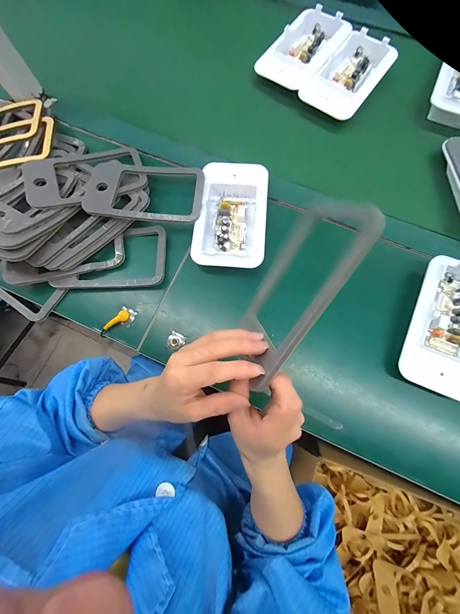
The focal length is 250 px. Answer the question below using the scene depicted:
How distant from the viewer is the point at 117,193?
1.258 ft

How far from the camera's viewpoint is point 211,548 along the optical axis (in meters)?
0.240

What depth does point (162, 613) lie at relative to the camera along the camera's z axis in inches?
7.00

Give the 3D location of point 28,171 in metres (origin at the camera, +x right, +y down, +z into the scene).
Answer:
(-0.308, -0.207, 0.384)

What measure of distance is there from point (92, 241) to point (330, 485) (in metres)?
0.807

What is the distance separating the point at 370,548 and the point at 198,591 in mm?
649

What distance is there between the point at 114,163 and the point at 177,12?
0.542 meters

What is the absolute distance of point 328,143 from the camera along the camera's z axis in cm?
45.6

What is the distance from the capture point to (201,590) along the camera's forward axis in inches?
8.27

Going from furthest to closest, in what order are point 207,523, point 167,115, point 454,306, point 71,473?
point 167,115 → point 454,306 → point 207,523 → point 71,473

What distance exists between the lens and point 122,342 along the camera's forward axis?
14.14 inches

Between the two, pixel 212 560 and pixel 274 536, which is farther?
pixel 274 536

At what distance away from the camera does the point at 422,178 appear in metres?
0.431

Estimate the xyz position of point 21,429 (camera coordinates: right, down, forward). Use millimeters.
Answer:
(-199, 117, 240)

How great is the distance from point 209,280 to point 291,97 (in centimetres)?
37.2

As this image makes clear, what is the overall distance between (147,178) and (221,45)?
52.3 cm

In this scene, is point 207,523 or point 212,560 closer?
point 212,560

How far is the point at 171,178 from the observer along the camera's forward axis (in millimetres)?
411

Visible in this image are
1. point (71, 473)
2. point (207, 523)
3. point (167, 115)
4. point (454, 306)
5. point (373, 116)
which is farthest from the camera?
point (167, 115)

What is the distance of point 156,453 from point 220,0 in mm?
926

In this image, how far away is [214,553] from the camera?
237mm

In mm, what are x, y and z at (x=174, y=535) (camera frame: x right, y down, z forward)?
(-53, 218, 241)

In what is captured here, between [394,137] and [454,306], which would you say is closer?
[454,306]
